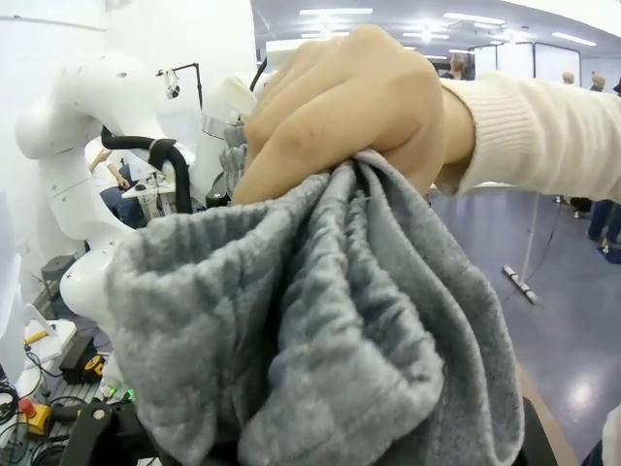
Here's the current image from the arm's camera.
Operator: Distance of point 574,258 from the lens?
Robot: 8.0 feet.
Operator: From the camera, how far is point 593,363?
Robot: 4.7 feet.
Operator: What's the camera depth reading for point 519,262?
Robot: 8.2 feet.
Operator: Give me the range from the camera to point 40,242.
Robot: 7.8 feet.
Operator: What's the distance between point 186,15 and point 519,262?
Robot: 13.7 feet.
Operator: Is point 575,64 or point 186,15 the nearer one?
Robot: Point 186,15.
